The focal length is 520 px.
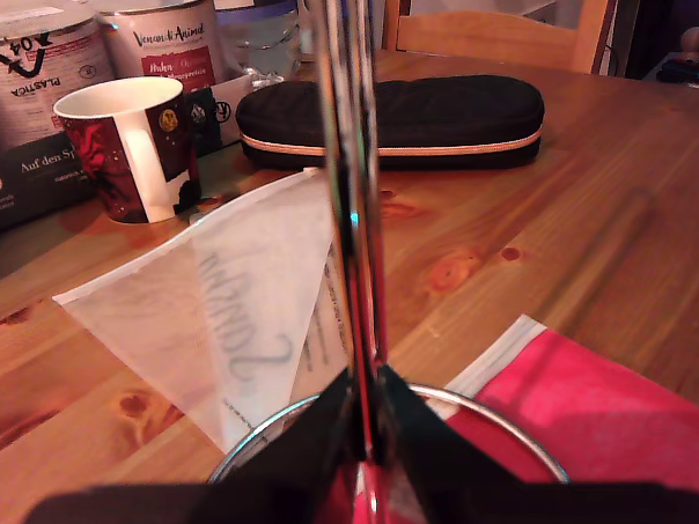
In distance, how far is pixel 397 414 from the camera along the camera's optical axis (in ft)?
0.33

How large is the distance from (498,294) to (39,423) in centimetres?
22.3

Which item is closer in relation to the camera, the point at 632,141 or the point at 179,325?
the point at 179,325

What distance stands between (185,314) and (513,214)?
0.687ft

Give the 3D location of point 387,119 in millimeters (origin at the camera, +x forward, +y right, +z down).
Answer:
(380, 27, -103)

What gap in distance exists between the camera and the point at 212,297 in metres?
0.29

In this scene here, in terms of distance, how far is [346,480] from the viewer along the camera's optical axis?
0.10 metres

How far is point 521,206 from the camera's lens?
0.34 m

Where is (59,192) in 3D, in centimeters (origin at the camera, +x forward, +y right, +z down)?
(38.7, -21.3, -5.1)

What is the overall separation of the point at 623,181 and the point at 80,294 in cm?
35.6

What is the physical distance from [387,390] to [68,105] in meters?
0.34

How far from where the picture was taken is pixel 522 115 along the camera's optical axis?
37.0 centimetres

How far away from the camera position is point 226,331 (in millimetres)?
264

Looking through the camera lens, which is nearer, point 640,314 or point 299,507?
point 299,507

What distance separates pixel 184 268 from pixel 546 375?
0.685 feet

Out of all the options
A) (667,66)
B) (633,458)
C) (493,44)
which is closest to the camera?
(633,458)

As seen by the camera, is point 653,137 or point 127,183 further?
point 653,137

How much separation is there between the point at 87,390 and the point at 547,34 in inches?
25.78

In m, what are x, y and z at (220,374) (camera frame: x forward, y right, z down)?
(0.240, -0.059, 0.051)

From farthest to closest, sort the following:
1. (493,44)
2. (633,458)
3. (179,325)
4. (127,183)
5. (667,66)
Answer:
(667,66), (493,44), (127,183), (179,325), (633,458)

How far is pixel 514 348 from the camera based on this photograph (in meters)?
0.24

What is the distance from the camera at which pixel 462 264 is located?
0.30m

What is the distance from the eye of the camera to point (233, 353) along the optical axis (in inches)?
9.87
